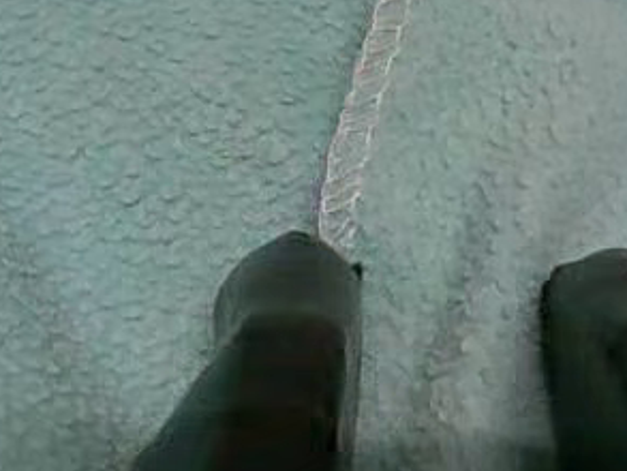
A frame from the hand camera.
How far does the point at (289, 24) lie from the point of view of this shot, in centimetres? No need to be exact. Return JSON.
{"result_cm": 12}

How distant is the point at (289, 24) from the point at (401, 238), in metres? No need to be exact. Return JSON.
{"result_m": 0.03}

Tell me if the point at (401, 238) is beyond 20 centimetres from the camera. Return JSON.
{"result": false}

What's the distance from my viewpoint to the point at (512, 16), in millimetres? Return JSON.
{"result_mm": 122}

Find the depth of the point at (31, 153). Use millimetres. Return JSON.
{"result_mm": 102}

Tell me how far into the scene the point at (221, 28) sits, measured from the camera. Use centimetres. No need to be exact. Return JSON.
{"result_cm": 11}

